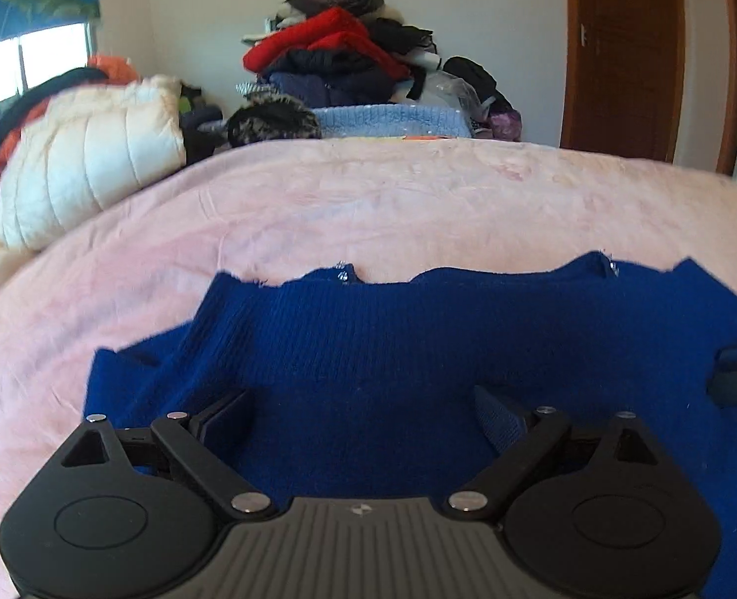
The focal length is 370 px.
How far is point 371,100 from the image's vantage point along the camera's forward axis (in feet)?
4.330

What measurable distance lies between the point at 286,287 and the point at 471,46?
2.053 metres

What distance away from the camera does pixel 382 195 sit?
0.311 metres

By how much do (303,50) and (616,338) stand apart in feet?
4.952

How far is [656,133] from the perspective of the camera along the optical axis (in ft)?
5.198

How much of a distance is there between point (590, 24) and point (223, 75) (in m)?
2.223

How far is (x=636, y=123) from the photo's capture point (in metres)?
1.591

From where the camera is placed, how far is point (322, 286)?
0.183 m

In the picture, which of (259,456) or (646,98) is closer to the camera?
(259,456)

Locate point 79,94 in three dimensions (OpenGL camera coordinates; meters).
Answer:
(-0.486, 0.349, -0.402)

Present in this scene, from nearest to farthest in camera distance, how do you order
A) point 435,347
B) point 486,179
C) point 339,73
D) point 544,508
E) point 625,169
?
1. point 544,508
2. point 435,347
3. point 486,179
4. point 625,169
5. point 339,73

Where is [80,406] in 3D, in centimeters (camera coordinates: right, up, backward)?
(-15.0, -5.6, -14.3)

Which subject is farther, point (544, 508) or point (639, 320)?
point (639, 320)

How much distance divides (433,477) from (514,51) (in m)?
2.176

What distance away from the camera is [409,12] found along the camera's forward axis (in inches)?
60.26

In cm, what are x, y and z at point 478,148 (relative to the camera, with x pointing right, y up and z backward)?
(14.3, 19.5, -43.5)

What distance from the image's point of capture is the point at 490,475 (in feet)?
0.224

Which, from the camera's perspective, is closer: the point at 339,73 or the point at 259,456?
the point at 259,456

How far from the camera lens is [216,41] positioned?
1748 mm

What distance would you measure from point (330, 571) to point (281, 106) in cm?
58.5

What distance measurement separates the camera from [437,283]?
177 mm

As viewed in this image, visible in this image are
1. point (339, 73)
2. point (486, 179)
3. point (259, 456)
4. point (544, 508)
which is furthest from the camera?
point (339, 73)

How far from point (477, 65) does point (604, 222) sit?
178.4 cm
